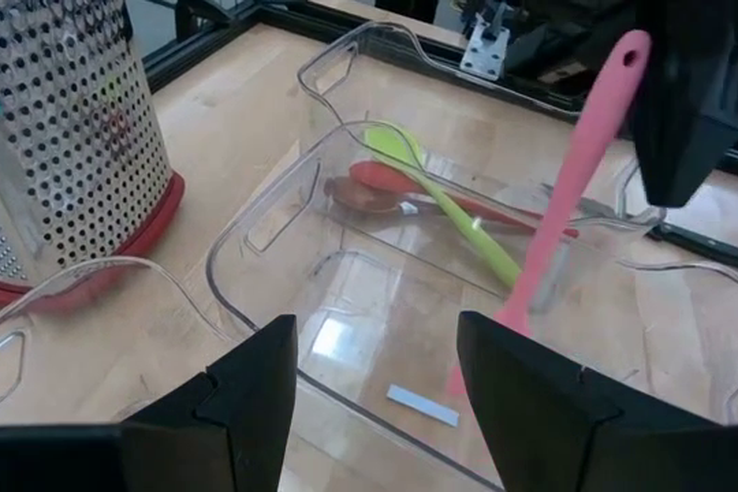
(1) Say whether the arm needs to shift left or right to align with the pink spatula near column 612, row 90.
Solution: right
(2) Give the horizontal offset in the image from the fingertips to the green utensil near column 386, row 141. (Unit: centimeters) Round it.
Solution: right by 4 centimeters
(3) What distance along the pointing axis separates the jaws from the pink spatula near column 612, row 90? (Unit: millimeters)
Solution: 78 millimeters
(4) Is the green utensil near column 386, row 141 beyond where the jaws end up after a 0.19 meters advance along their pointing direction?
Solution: yes
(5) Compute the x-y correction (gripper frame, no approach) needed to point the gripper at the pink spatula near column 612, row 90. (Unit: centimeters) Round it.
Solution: right by 9 centimeters and up by 6 centimeters
